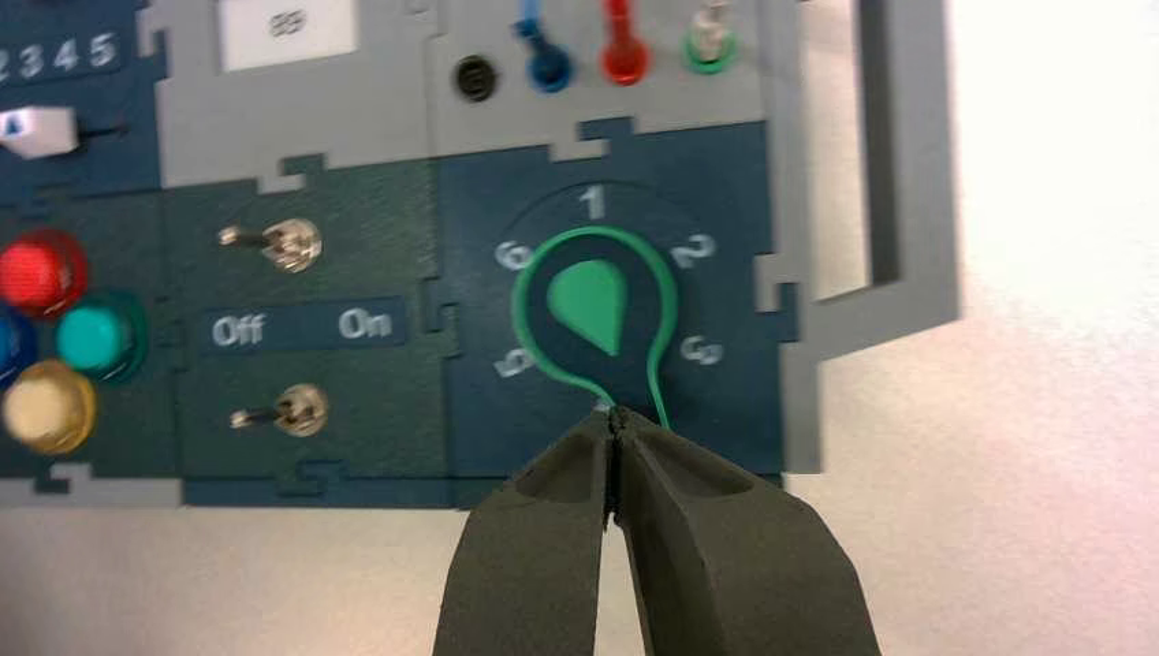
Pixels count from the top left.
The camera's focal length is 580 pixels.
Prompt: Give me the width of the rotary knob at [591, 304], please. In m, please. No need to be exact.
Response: Roughly 0.02 metres.

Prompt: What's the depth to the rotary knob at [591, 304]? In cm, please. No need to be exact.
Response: Depth: 15 centimetres.

